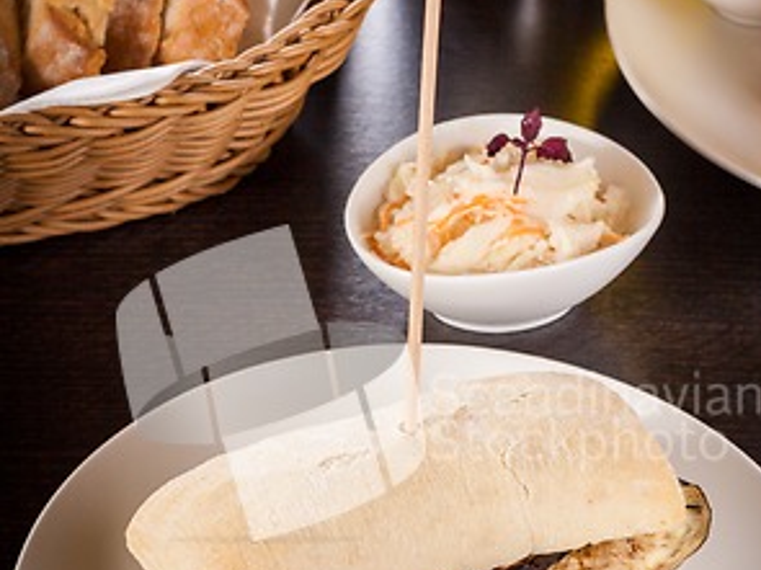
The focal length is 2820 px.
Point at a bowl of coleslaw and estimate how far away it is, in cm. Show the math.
Pixel: (506, 220)
Opposite edges: (346, 230), (664, 207)
Span in the image = √((664 - 346)² + (230 - 207)²) = 319 px
True span ≈ 11.5 cm
Depth = focal length · true span / span in the image = 2820 · 11.5 / 319 = 101.7 cm
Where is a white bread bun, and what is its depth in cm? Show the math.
Pixel: (421, 522)
Opposite edges: (148, 568), (659, 444)
Span in the image = √((659 - 148)² + (568 - 444)²) = 526 px
True span ≈ 16.0 cm
Depth = focal length · true span / span in the image = 2820 · 16.0 / 526 = 85.8 cm
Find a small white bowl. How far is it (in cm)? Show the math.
Pixel: (527, 282)
Opposite edges: (349, 241), (661, 220)
Span in the image = √((661 - 349)² + (241 - 220)²) = 313 px
True span ≈ 11.2 cm
Depth = focal length · true span / span in the image = 2820 · 11.2 / 313 = 100.9 cm
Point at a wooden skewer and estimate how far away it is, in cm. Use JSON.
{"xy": [421, 192], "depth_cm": 85.3}
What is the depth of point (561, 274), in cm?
99.6
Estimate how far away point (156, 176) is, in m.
1.066
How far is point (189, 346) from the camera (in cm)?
101.1
